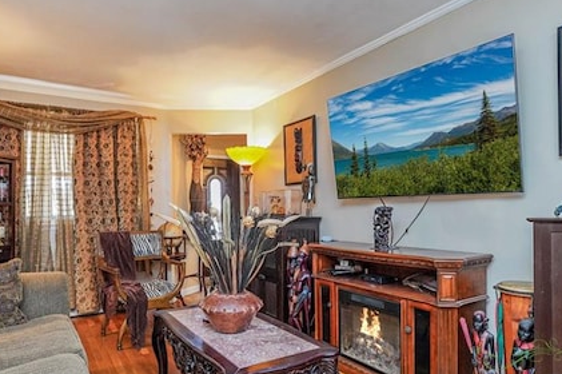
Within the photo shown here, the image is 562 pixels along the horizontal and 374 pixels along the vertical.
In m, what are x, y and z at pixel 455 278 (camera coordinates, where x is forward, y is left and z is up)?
(2.35, -0.99, -0.52)

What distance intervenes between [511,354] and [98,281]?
161 inches

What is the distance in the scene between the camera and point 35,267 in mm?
4395

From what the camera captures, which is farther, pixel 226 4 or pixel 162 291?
pixel 162 291

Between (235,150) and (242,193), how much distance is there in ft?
5.01

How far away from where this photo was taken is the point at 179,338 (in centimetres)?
216

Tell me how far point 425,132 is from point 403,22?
85 centimetres

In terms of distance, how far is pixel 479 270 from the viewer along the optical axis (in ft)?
8.19

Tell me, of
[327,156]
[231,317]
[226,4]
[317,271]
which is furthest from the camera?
[327,156]

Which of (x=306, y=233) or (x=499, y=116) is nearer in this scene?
(x=499, y=116)

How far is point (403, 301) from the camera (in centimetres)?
256

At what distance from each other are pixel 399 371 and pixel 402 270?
2.46 feet

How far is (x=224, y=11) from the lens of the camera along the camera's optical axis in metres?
2.92

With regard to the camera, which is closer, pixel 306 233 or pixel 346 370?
pixel 346 370

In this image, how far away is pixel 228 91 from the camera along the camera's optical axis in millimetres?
4861

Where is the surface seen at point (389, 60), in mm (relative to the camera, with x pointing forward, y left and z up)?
(3347, -844, 977)

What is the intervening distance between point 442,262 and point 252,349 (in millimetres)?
1169

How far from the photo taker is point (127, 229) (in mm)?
4905

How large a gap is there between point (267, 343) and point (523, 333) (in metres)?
1.29

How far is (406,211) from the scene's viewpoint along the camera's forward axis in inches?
124

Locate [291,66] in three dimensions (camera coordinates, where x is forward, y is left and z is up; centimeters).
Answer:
(401, -10, 112)

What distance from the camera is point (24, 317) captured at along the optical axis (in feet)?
8.67

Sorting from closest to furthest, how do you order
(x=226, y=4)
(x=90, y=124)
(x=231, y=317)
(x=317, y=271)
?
1. (x=231, y=317)
2. (x=226, y=4)
3. (x=317, y=271)
4. (x=90, y=124)
